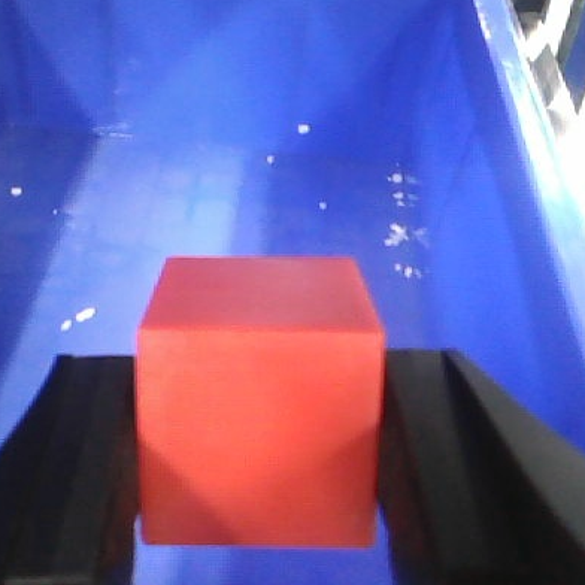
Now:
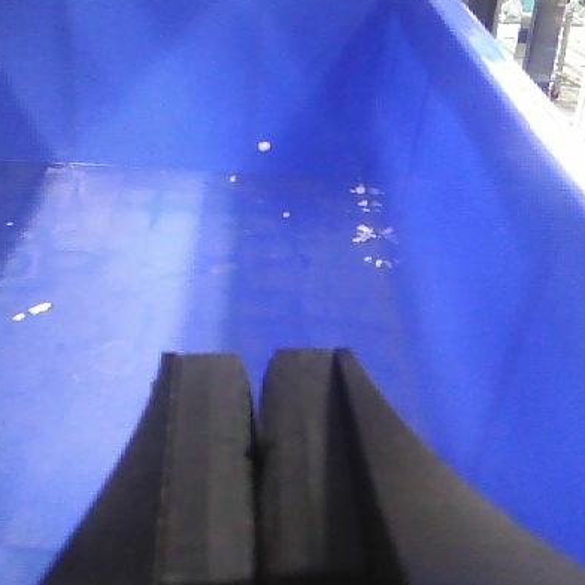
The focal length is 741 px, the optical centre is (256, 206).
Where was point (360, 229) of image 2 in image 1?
[393, 228]
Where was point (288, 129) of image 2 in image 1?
[329, 114]
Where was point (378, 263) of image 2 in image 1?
[408, 272]
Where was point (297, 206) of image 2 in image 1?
[333, 197]
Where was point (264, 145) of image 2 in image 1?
[304, 128]
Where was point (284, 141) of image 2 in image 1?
[324, 125]
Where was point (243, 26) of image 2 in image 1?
[290, 14]
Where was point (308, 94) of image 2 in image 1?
[352, 82]
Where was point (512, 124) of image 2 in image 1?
[553, 263]
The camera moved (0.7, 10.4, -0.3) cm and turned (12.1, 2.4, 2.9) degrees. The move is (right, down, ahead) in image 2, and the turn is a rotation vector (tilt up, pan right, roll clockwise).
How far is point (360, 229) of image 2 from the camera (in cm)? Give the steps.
Match in image 1: (393, 228)
Lens distortion: small
Corrected for the turn = (393, 228) rotated by (-12.1, -2.4, -2.9) degrees = (369, 381)
Parallax in y = 381 - 229 = 152 px
Pixels from centre = 381 - 206 = 175 px
Depth = (focal length * move down - pixels from centre * move ahead) / parallax = (741 * 10.4 - 175 * (-0.3)) / 152 = (7706.4 - (-52.5)) / 152 = 7758.9 / 152 = 51.0 cm
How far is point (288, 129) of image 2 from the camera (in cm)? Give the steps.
Match in image 1: (329, 114)
Lens distortion: small
Corrected for the turn = (329, 114) rotated by (-12.1, -2.4, -2.9) degrees = (297, 268)
Parallax in y = 268 - 129 = 139 px
Pixels from centre = 268 - 206 = 62 px
Depth = (focal length * move down - pixels from centre * move ahead) / parallax = (741 * 10.4 - 62 * (-0.3)) / 139 = (7706.4 - (-18.6)) / 139 = 7725 / 139 = 55.6 cm
